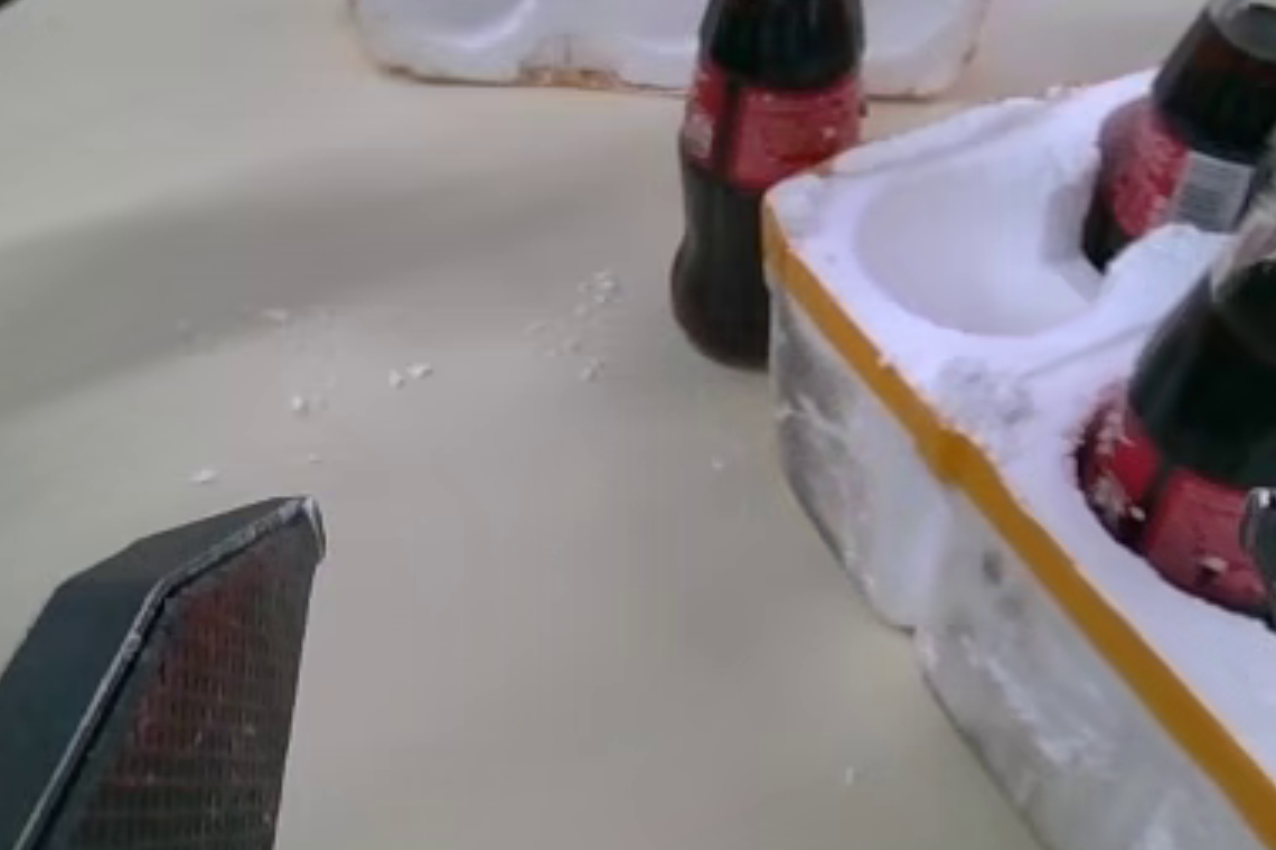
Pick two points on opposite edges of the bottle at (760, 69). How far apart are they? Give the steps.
Real span ~ 4.8 cm
Endpoints: (704, 58), (861, 91)
Span in the image = sqrt((861 - 704)**2 + (91 - 58)**2) = 160 px
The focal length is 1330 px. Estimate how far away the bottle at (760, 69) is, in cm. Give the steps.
Distance = focal length * real span / span in the image = 1330 * 4.8 / 160 = 39.9 cm
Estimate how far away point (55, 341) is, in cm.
46.2
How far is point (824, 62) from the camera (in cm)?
37.7
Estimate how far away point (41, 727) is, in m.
0.065
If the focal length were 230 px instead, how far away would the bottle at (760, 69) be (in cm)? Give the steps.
Distance = focal length * real span / span in the image = 230 * 4.8 / 160 = 6.9 cm
